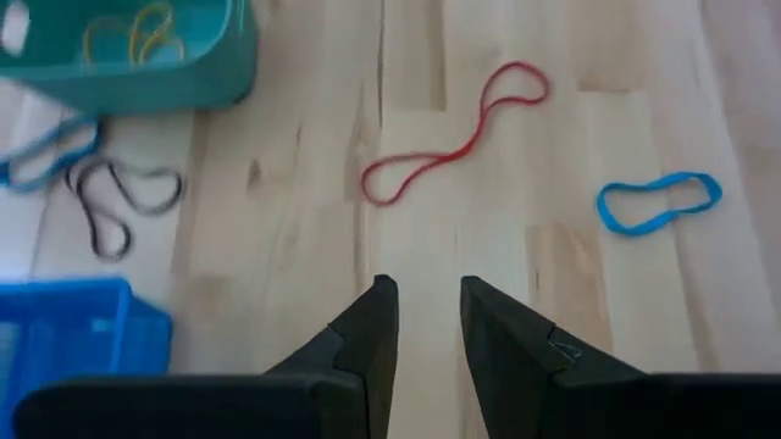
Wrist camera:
The approach-axis offset between the TCP and the blue basket @ 79,329 is 102mm.
The approach-axis offset between the TCP and the teal basket @ 204,79 is 154mm.
Horizontally, the teal basket @ 204,79 is offset from the gripper to the left.
